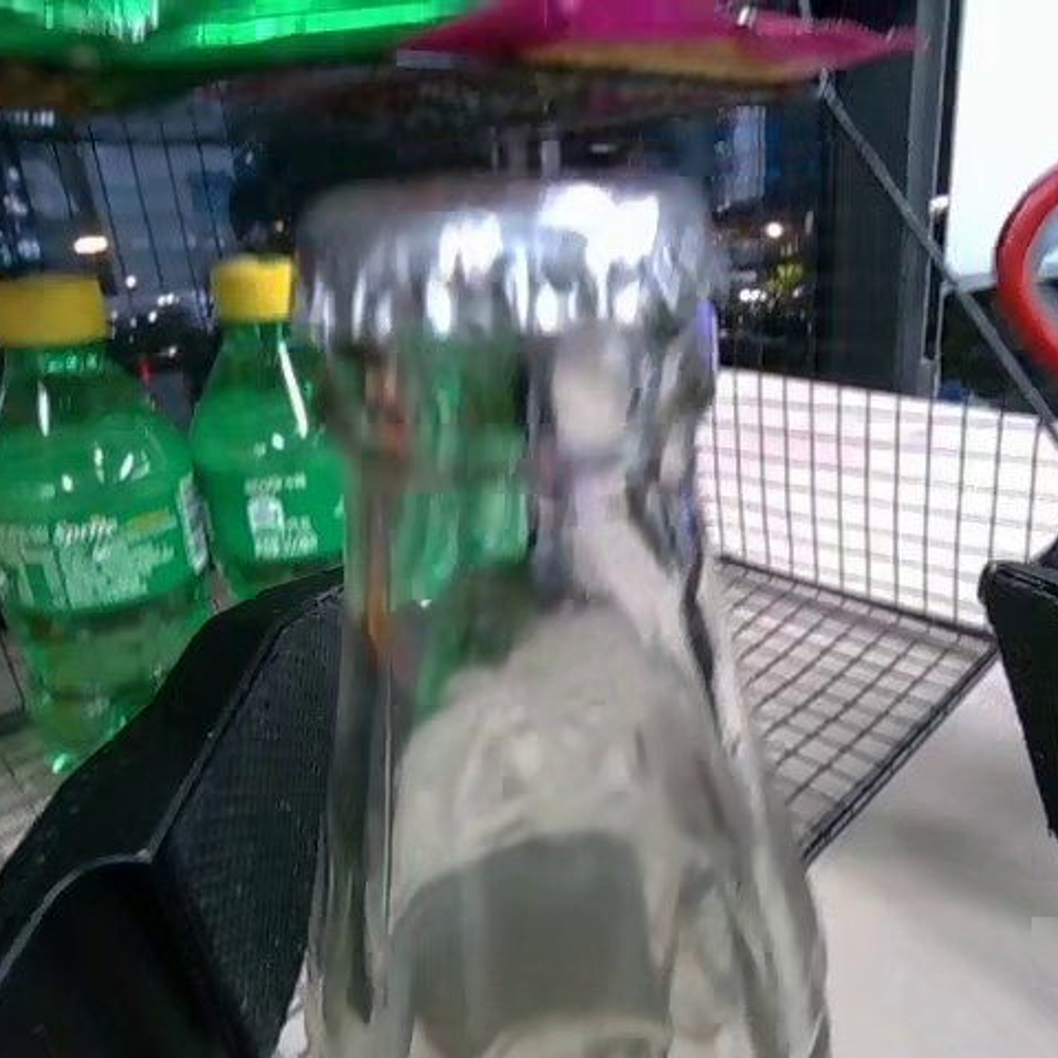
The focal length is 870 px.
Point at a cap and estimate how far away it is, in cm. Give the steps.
Position in the image: (38, 309)
Endpoints: (41, 274), (47, 344)
Size in pixels = sqrt((47 - 41)**2 + (344 - 274)**2) = 70 px
True size ~ 2.0 cm
Depth = focal length * true size / size in pixels = 870 * 2.0 / 70 = 24.9 cm
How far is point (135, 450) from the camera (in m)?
0.259
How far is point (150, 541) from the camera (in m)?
0.259
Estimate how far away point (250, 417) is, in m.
0.276
